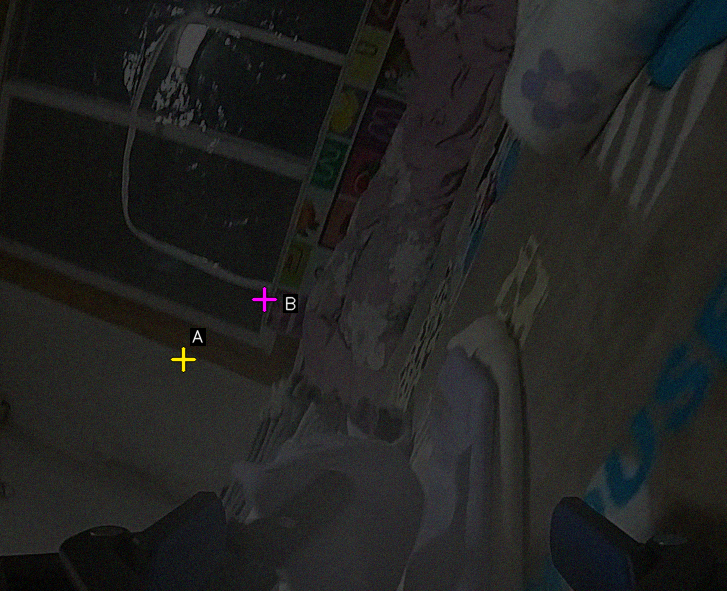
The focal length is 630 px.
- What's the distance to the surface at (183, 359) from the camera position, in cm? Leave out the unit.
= 224.7
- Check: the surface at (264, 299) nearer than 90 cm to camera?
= no
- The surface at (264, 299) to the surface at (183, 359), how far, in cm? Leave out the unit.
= 41.4
